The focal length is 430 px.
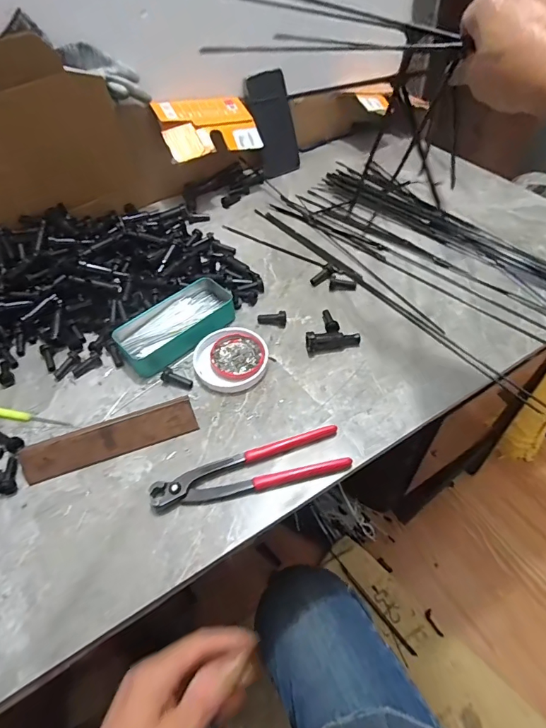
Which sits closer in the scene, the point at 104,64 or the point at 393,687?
the point at 393,687

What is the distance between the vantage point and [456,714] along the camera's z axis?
0.948m

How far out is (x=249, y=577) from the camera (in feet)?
3.637

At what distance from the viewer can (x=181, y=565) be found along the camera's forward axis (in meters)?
0.389

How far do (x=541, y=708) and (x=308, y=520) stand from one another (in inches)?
24.13

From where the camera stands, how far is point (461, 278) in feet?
2.043

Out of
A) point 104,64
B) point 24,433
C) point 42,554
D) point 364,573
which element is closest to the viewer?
point 42,554

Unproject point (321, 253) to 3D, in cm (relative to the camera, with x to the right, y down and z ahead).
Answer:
(7.4, -17.2, 67.0)

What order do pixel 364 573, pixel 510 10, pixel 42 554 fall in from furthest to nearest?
pixel 364 573, pixel 42 554, pixel 510 10

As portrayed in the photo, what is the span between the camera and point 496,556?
1154 mm

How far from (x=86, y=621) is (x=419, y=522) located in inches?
38.94

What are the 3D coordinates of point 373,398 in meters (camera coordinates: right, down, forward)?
(0.114, 0.039, 0.497)

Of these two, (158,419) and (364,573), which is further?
(364,573)

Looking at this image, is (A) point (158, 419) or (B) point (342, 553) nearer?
(A) point (158, 419)

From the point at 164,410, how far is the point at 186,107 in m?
0.536

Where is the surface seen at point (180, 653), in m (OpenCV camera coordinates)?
(-0.064, 0.198, 0.298)

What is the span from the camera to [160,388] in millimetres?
517

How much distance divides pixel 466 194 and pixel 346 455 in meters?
0.547

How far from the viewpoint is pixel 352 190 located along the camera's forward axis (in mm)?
765

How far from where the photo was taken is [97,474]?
452 mm

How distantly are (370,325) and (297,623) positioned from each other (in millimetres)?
382

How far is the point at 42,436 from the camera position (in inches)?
18.97

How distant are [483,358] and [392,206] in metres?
0.328
